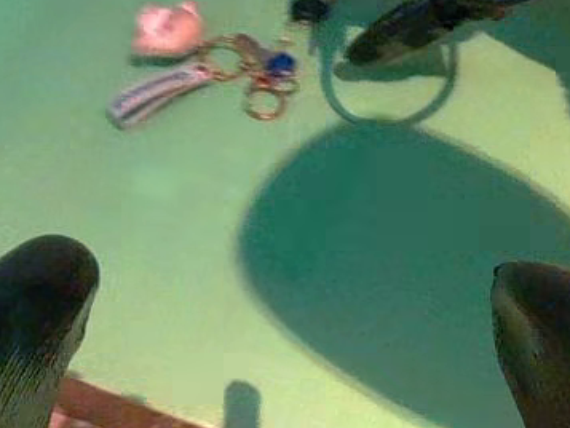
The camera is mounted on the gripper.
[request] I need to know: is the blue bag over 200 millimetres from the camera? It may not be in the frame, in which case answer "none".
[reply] none
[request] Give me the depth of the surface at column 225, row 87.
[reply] 380 millimetres
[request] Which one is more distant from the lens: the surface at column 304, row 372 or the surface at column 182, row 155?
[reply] the surface at column 182, row 155
